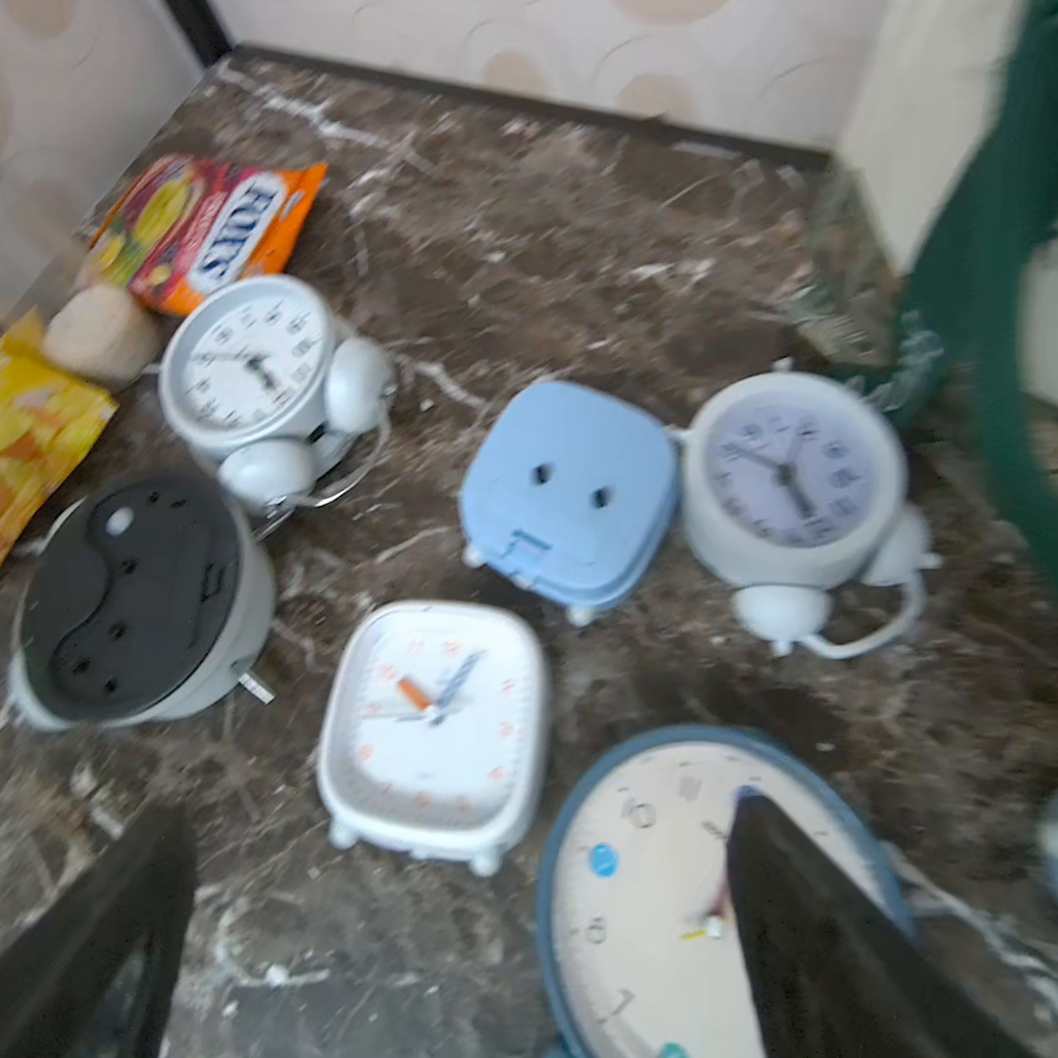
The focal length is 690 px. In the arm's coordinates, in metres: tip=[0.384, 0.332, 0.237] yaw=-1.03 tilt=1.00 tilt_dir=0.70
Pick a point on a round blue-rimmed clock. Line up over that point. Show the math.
Round blue-rimmed clock: pixel (649, 890)
Spot straight below the gripper: (584, 859)
Offset right in the picture: about 0.022 m
Offset up in the picture: about -0.010 m
Picture right, in the arm's axes = (cos(yaw), sin(yaw)) = (cos(-1.03), sin(-1.03)) = (0.515, -0.857)
Picture up, in the arm's axes = (-sin(yaw), cos(yaw)) = (0.857, 0.515)
Move = offset right * picture right + offset up * picture up = 0.022 * (0.515, -0.857) + (-0.010) * (0.857, 0.515) = (0.003, -0.024) m
Target = tip + move = (0.384, 0.332) + (0.003, -0.024) = (0.387, 0.308) m
Distance to move = sqrt(0.003^2 + (-0.024)^2) = 0.024 m
Lined up already (within 0.02 m)? 0.024 >= 0.02, so no
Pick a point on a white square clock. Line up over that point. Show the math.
White square clock: pixel (434, 718)
Spot straight below the gripper: (584, 859)
Offset right in the picture: about -0.058 m
Offset up in the picture: about 0.048 m
Picture right, in the arm's axes = (cos(yaw), sin(yaw)) = (cos(-1.03), sin(-1.03)) = (0.515, -0.857)
Picture up, in the arm's axes = (-sin(yaw), cos(yaw)) = (0.857, 0.515)
Move = offset right * picture right + offset up * picture up = -0.058 * (0.515, -0.857) + 0.048 * (0.857, 0.515) = (0.011, 0.074) m
Target = tip + move = (0.384, 0.332) + (0.011, 0.074) = (0.395, 0.406) m
Distance to move = sqrt(0.011^2 + 0.074^2) = 0.075 m
Lined up already (within 0.02 m)? 0.075 >= 0.02, so no
